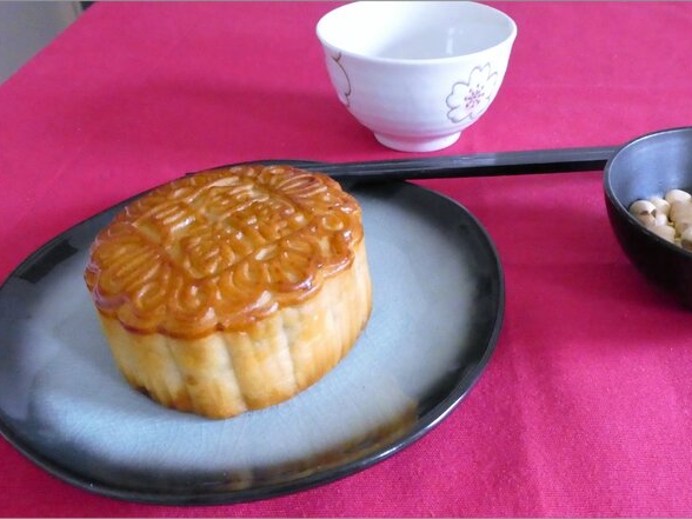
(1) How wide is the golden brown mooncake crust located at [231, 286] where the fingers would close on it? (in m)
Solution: 0.082 m
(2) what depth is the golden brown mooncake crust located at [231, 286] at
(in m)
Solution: 0.232 m
